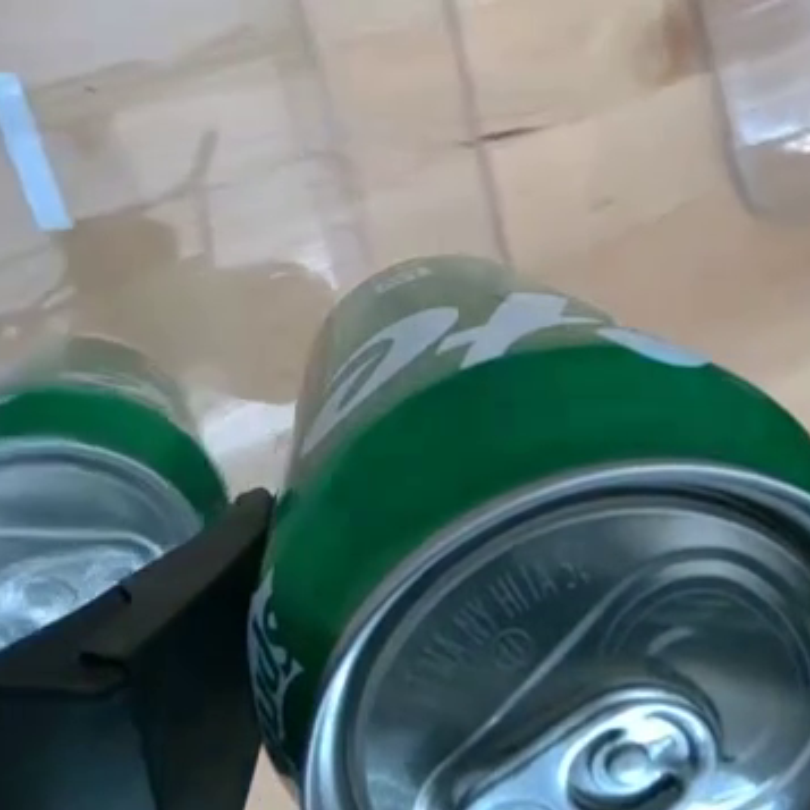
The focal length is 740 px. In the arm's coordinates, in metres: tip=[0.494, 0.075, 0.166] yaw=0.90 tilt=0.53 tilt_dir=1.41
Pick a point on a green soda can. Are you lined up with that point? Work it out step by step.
Green soda can: at (586, 625)
Going straight down, the gripper lands at: (521, 530)
Gap right in the picture ≈ -0.015 m, after correcting for the viewing angle (in raw pixels, the point is right of the landing spot)
Gap up in the picture ≈ 0.002 m
Picture right, in the arm's axes = (cos(yaw), sin(yaw)) = (cos(0.90), sin(0.90)) = (0.622, 0.783)
Picture up, in the arm's axes = (-sin(yaw), cos(yaw)) = (-0.783, 0.622)
Move = gap right × picture right + gap up × picture up = -0.015 × (0.622, 0.783) + 0.002 × (-0.783, 0.622) = (-0.011, -0.011) m
Goal = tip + move = (0.494, 0.075) + (-0.011, -0.011) = (0.483, 0.064) m
Length of the move = √((-0.011)² + (-0.011)²) = 0.016 m
Lined up (within 0.02 m)? 0.016 < 0.02, so yes
